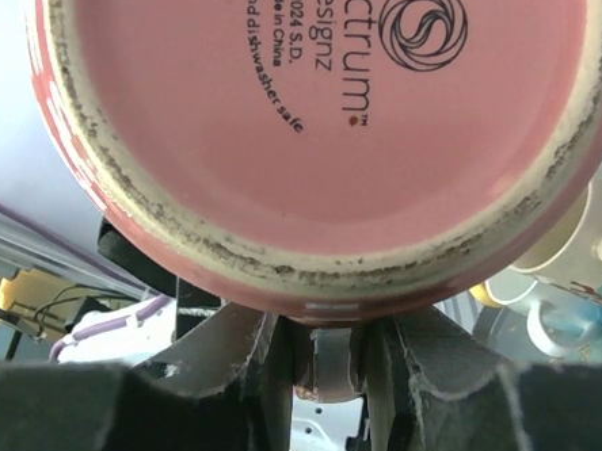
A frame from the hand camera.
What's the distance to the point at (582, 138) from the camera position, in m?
0.074
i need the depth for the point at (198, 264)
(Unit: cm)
7.7
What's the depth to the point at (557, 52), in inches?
2.9
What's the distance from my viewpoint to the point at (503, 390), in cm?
3.6
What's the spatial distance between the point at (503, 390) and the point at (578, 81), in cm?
5.2
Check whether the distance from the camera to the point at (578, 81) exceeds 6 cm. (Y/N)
Y
